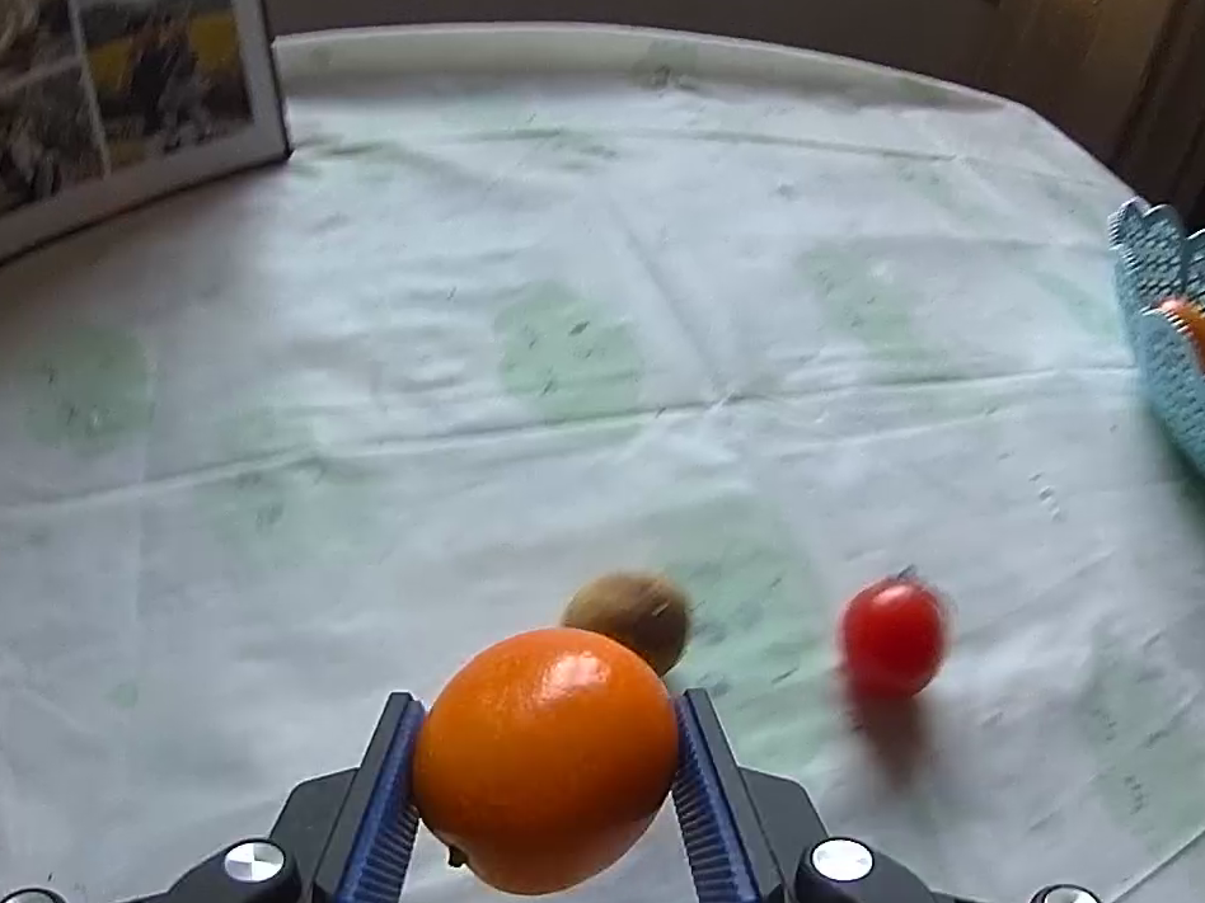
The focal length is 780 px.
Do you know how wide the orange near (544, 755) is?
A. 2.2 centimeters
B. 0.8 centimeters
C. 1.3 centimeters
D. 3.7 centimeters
D. 3.7 centimeters

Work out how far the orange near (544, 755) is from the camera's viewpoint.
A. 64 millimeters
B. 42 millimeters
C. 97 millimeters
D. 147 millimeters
C. 97 millimeters

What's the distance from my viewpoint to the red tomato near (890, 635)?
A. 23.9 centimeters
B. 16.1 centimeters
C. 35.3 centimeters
B. 16.1 centimeters

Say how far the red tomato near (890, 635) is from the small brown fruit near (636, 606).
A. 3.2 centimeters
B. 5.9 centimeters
B. 5.9 centimeters

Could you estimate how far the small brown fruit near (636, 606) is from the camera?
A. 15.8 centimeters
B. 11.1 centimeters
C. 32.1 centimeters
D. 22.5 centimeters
A. 15.8 centimeters

